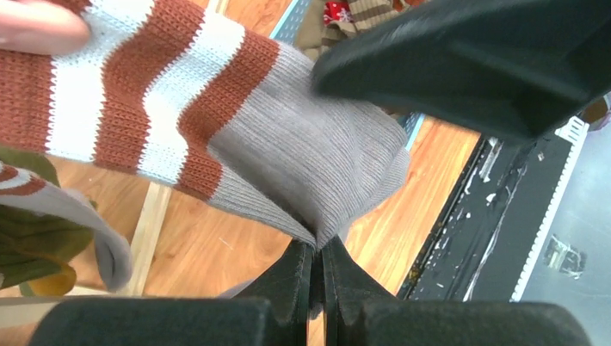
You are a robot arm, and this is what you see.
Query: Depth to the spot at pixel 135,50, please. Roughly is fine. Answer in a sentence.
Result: The depth is 87 mm.
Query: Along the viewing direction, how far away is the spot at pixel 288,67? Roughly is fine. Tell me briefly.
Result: Somewhere near 100 mm.
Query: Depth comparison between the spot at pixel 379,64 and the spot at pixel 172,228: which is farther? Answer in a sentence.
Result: It would be the spot at pixel 172,228.
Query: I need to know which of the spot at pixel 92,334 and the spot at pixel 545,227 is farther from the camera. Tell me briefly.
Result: The spot at pixel 545,227.
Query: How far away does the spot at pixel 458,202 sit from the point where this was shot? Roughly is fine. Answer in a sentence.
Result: That's 500 mm.
